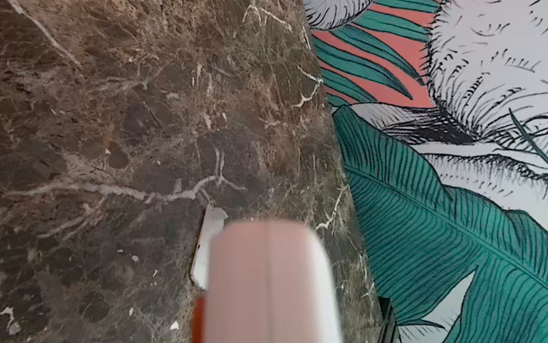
The distance between the lens and point (320, 276) is 7.3 cm.
Point (88, 169) lies at roughly 23.5 cm from the camera.
Comparing point (453, 273) and point (197, 270), the smaller distance from the camera belongs to point (197, 270).
Comparing how far point (380, 5) and point (249, 155) are from the camera, the farther is point (380, 5).
The camera's distance to point (291, 89) comes out to 56.2 cm.
